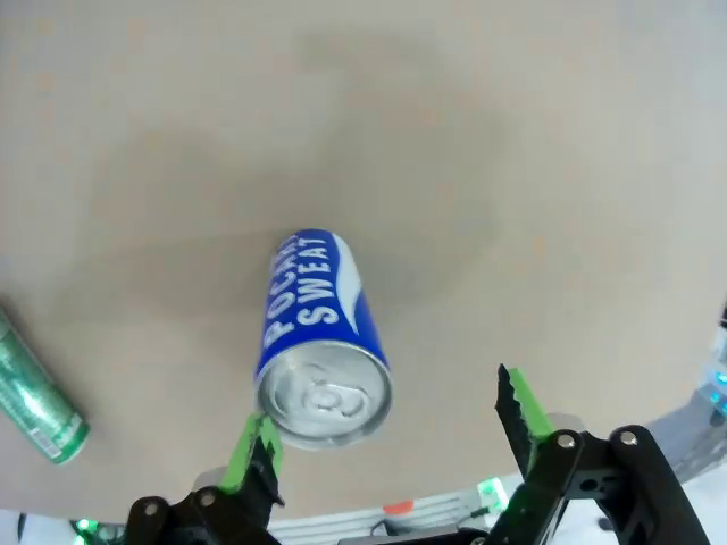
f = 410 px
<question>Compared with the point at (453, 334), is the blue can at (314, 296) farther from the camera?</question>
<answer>no</answer>
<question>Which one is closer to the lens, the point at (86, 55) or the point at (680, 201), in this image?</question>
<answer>the point at (86, 55)</answer>
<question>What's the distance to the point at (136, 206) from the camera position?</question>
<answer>23 centimetres</answer>
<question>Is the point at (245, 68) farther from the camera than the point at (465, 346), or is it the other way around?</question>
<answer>the point at (465, 346)</answer>
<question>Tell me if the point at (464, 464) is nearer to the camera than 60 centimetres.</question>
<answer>yes</answer>
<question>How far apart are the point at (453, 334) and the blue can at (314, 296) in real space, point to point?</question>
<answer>17 centimetres</answer>
